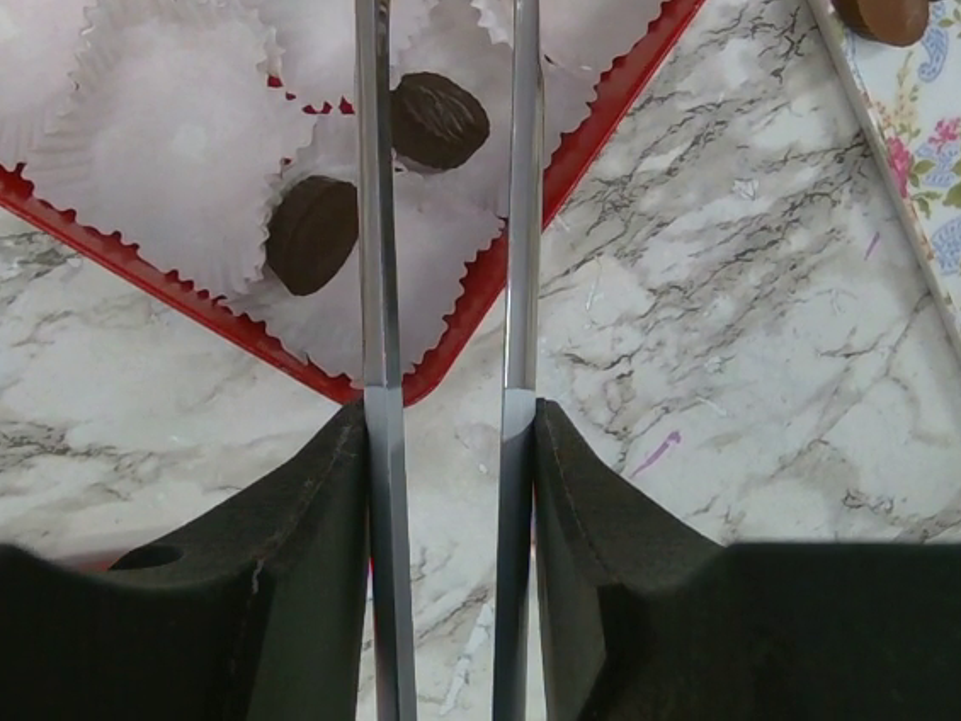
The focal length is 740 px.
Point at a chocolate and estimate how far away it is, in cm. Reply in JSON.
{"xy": [310, 244], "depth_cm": 21.6}
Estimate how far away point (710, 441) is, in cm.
29.6
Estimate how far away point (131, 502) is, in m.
0.240
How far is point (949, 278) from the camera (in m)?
0.308
